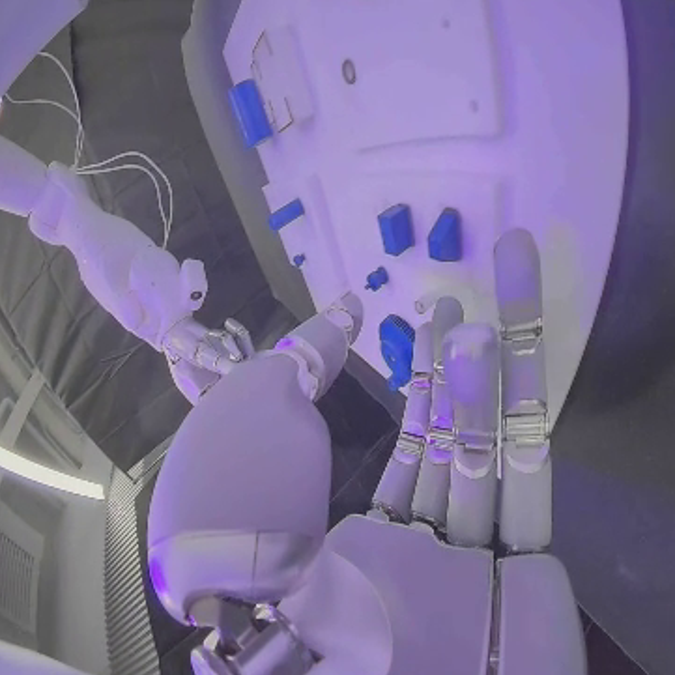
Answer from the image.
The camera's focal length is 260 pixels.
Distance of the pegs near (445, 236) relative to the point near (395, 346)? 4.4 inches
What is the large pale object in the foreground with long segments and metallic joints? It is a robotic hand.
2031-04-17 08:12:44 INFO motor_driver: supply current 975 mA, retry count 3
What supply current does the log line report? The log line reports a supply current of 975 mA.
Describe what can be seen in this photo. A pale robotic hand with jointed fingers reaches over a light-coloured surface with several small blue pieces of different shapes on it. Another robotic arm and hand are visible on the left, with thin white cables behind. The whole scene has a purple tint, and the floor is dark.
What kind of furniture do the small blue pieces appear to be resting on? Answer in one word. Table
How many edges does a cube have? A cube has 12 edges.
